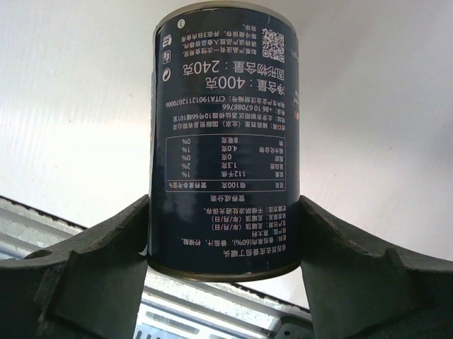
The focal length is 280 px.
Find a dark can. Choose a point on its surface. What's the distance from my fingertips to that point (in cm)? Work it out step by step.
Where the fingertips would meet: at (225, 200), depth ≈ 14.9 cm
Dark can: at (225, 222), depth ≈ 10.0 cm
Ahead = object depth - fingertip depth = 10.0 - 14.9 = -4.9 cm
Right of the fingertips ≈ 0.1 cm
Down from the fingertips ≈ 0.2 cm
Total distance = √(ahead² + right² + down²) = √((-4.9)² + 0.1² + 0.2²) = 4.9 cm
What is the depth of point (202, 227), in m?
0.10
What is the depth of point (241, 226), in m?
0.10
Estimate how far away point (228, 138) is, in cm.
10.2
